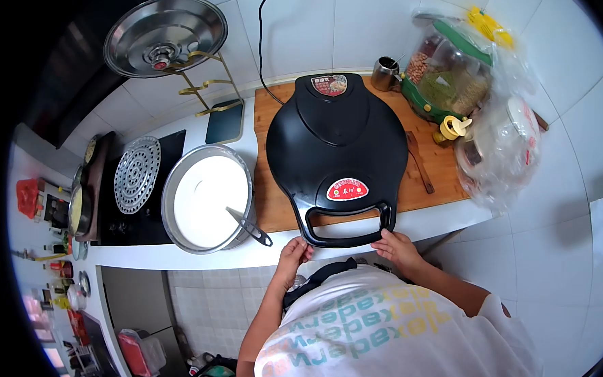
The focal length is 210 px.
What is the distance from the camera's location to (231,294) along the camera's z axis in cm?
125.3

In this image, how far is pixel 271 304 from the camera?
36.9cm

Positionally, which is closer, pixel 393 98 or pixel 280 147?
pixel 280 147

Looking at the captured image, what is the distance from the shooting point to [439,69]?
44.4 cm

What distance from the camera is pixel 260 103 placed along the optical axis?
0.660m

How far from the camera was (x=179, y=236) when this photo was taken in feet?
1.571

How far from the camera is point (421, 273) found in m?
0.312

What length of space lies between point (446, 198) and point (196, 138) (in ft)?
2.856

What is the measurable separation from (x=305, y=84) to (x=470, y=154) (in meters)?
0.494

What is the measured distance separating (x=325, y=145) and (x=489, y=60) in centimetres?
49.0

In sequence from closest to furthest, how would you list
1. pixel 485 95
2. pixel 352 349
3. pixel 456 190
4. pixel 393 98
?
pixel 352 349 → pixel 485 95 → pixel 456 190 → pixel 393 98

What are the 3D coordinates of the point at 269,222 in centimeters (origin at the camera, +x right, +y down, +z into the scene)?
(-8.4, 8.8, 54.2)

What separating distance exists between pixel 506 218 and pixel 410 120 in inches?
19.07

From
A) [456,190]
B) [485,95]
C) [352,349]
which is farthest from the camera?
[456,190]

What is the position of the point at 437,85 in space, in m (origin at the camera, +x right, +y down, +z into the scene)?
(0.360, -0.289, 0.429)

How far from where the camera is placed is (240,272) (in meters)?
1.287

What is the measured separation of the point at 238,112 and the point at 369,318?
715mm

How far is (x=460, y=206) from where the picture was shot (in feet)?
1.699

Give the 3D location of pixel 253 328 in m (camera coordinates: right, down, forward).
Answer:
(-0.099, 0.262, 0.325)

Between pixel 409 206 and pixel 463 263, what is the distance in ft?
1.880

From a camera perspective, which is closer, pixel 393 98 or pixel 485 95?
pixel 485 95

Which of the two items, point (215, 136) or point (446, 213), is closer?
point (446, 213)

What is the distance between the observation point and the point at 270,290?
15.19 inches
